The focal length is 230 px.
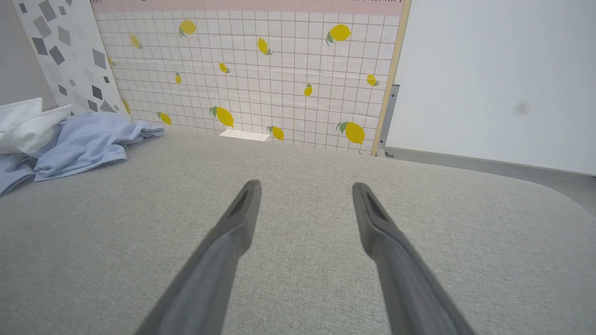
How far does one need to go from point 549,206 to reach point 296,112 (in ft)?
2.59

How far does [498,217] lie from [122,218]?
497 mm

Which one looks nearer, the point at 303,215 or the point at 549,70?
the point at 303,215

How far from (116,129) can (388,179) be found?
49.2cm

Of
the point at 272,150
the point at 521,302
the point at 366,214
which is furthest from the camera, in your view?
the point at 272,150

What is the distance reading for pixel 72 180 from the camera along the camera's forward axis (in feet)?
1.14

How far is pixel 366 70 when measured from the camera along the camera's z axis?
2.667 ft

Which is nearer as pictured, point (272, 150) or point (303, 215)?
point (303, 215)

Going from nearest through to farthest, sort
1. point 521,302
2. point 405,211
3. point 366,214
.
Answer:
1. point 366,214
2. point 521,302
3. point 405,211

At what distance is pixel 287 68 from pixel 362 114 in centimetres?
34.0

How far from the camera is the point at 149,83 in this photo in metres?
1.05

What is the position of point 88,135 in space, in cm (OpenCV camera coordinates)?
(-35.7, -5.5, 37.9)

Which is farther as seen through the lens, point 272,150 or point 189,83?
point 189,83

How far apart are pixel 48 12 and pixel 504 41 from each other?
1936 mm

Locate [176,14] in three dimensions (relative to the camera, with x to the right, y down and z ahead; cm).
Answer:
(-46.8, -59.0, 86.2)

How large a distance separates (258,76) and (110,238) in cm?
79.9

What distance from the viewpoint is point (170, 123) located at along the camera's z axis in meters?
1.16

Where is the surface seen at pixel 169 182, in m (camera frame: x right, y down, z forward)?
(-0.192, 0.023, 0.343)

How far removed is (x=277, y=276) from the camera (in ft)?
0.74

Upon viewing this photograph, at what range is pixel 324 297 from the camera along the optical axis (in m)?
0.21

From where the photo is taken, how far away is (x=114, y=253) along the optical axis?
242 millimetres

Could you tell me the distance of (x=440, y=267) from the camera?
23.7cm

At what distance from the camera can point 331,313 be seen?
0.20 metres
